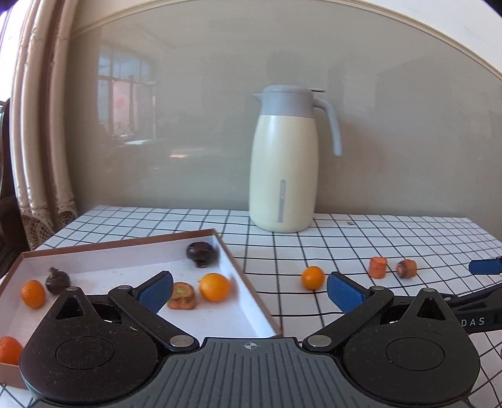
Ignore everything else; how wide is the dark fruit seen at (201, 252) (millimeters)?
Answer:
Just about 40 mm.
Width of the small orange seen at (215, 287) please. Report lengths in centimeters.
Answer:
My estimate is 4 cm.
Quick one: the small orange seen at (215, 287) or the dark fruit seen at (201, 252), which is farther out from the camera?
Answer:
The dark fruit, I'd say.
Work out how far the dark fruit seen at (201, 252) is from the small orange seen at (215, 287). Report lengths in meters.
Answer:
Looks like 0.07 m.
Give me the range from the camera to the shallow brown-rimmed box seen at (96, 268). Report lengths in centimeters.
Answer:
It's about 29 cm away.
